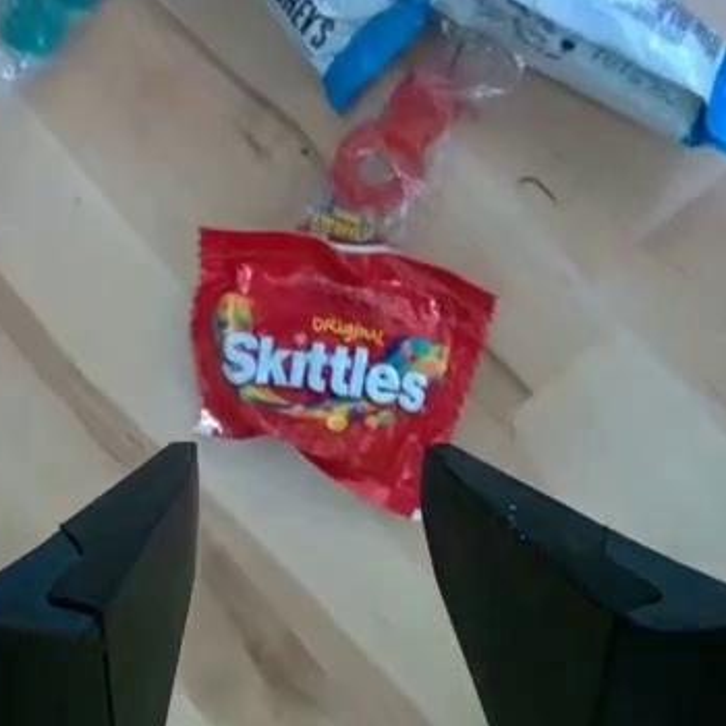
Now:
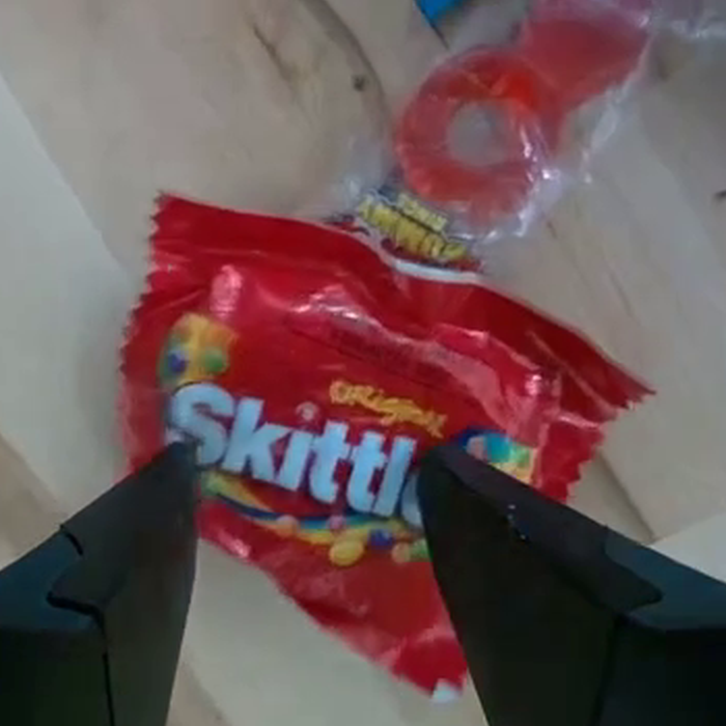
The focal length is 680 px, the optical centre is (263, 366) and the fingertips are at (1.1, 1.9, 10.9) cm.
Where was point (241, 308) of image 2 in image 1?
[254, 285]
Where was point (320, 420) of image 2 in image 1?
[308, 342]
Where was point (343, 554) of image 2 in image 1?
[335, 424]
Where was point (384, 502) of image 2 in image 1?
[354, 388]
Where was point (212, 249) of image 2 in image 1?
[233, 255]
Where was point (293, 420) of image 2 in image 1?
[292, 345]
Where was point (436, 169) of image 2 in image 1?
[353, 190]
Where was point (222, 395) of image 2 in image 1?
[250, 337]
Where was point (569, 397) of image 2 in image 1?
[457, 311]
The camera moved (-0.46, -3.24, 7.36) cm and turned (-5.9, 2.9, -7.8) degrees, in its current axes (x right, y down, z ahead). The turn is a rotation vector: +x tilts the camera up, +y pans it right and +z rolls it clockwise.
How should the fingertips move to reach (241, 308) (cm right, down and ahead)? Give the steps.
Match in image 1: (254, 285)
Lens distortion: small
Without the rotation = (254, 285) rotated by (5.9, -2.9, 7.8) degrees = (235, 210)
Disparity in y = 210 - 308 = -98 px
Pixels from centre = 210 - 366 = -156 px
Depth = (focal length * move down - pixels from centre * move ahead) / disparity = (680 * (-3.24) - (-156) * 7.36) / (-98) = (-2203.2 - (-1148.16)) / (-98) = -1055.04 / (-98) = 10.8 cm
Right of the camera = (x - centre x) * depth / focal length = (241 - 263) * 10.8 / 680 = -0.3 cm
Down from the camera = (y - centre y) * depth / focal length = (308 - 366) * 10.8 / 680 = -0.9 cm
From the fingertips = (right, down, depth) - fingertips = (-0.3, -0.9, 10.8) - (1.1, 1.9, 10.9) = (-1.4, -2.8, -0.1) cm
Is that point where the fingertips would close? no
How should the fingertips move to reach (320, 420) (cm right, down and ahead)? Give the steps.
Match in image 1: (308, 342)
Lens distortion: small
Without the rotation = (308, 342) rotated by (5.9, -2.9, 7.8) degrees = (281, 276)
Disparity in y = 276 - 420 = -144 px
Pixels from centre = 276 - 366 = -90 px
Depth = (focal length * move down - pixels from centre * move ahead) / disparity = (680 * (-3.24) - (-90) * 7.36) / (-144) = (-2203.2 - (-662.4)) / (-144) = -1540.8 / (-144) = 10.7 cm
Right of the camera = (x - centre x) * depth / focal length = (320 - 263) * 10.7 / 680 = 0.9 cm
Down from the camera = (y - centre y) * depth / focal length = (420 - 366) * 10.7 / 680 = 0.8 cm
From the fingertips = (right, down, depth) - fingertips = (0.9, 0.8, 10.7) - (1.1, 1.9, 10.9) = (-0.2, -1.1, -0.2) cm
Is that point where the fingertips would close? maybe
